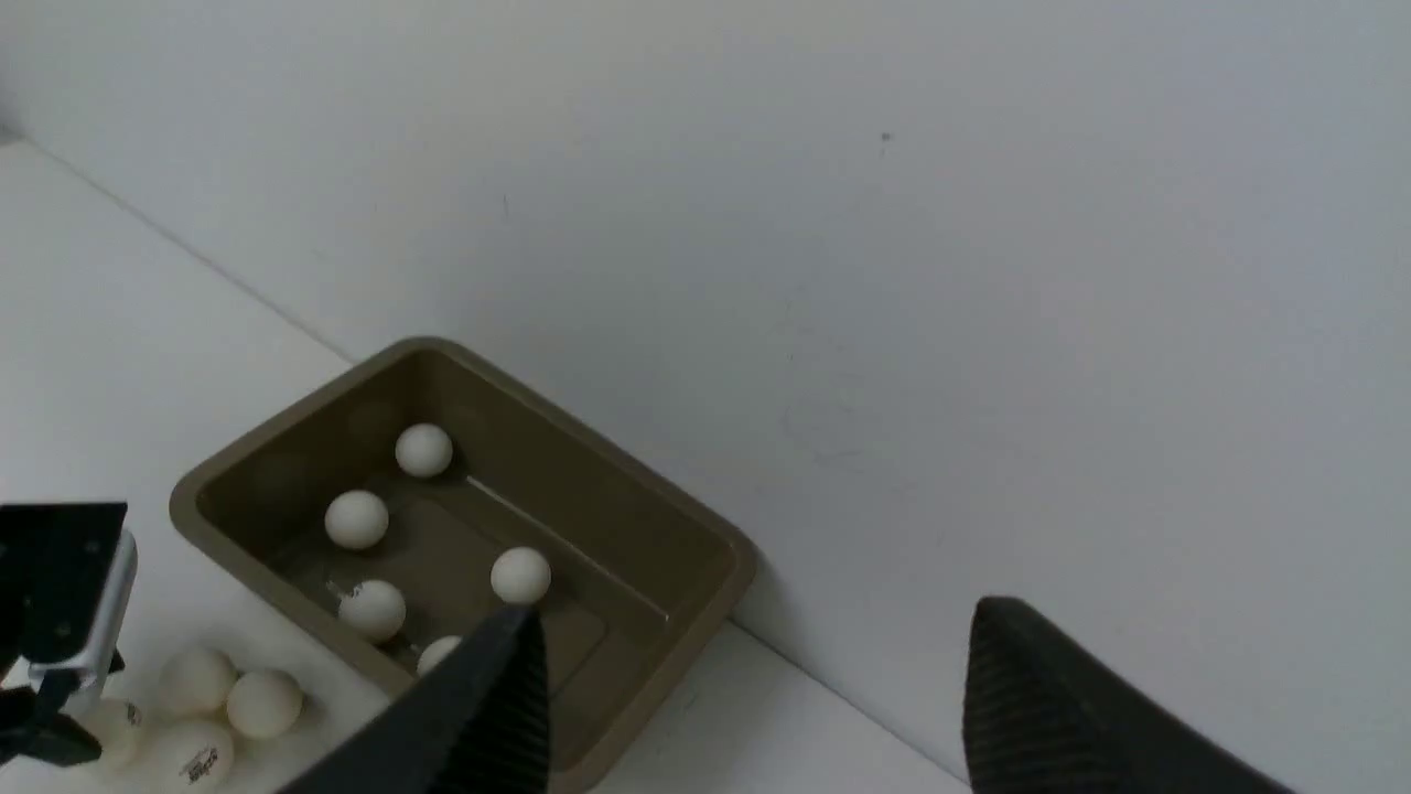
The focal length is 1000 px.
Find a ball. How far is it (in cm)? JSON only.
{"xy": [521, 577], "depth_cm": 67.0}
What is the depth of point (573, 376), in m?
0.690
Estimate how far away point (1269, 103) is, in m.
0.388
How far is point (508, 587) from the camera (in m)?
0.670
